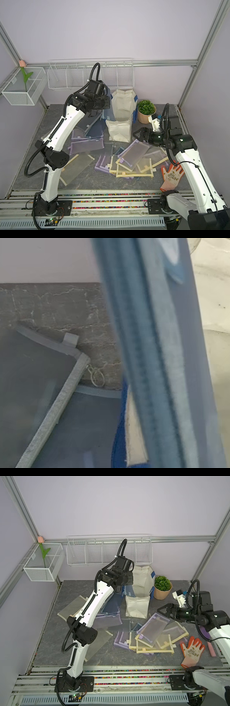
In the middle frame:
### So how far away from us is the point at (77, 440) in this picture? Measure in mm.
about 396 millimetres

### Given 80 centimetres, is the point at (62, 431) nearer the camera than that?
yes

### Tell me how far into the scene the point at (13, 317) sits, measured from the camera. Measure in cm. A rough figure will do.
about 48 centimetres

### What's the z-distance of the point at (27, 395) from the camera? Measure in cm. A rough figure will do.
about 43 centimetres

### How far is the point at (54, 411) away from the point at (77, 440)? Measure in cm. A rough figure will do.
about 5 centimetres

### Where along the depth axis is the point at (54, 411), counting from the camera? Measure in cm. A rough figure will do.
about 40 centimetres

